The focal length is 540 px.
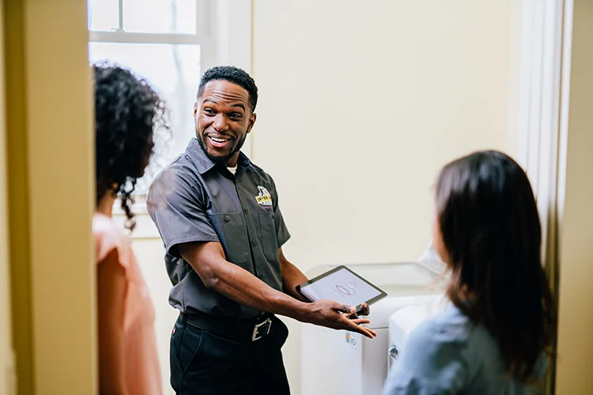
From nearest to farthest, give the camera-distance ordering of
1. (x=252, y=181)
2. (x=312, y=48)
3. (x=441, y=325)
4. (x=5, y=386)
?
(x=5, y=386) → (x=441, y=325) → (x=252, y=181) → (x=312, y=48)

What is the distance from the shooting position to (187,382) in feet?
4.68

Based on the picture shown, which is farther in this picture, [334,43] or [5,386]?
[334,43]

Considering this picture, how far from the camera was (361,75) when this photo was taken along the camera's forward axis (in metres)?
2.15

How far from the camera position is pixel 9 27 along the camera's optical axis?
618 mm

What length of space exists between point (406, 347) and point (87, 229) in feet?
1.62

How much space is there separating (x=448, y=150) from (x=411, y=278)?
626 mm

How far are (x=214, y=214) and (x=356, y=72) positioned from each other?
103 cm

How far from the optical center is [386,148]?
7.22 ft

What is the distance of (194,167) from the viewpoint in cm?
141

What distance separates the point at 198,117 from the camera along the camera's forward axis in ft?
4.84

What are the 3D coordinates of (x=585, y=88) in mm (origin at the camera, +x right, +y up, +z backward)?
(459, 174, -852)

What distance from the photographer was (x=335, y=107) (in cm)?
214

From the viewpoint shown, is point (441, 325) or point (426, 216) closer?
point (441, 325)

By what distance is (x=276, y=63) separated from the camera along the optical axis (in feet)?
6.79

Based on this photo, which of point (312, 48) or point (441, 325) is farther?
point (312, 48)

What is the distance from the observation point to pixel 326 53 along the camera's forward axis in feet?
6.92

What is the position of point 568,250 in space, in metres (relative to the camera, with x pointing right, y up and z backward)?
(0.45, -0.09, -0.88)

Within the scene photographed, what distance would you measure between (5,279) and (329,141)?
5.33 ft

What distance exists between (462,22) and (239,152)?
1.22 m

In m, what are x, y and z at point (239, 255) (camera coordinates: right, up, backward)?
(-0.15, -0.15, -1.40)

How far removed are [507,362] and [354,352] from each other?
905mm

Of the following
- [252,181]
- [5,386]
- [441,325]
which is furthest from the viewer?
[252,181]
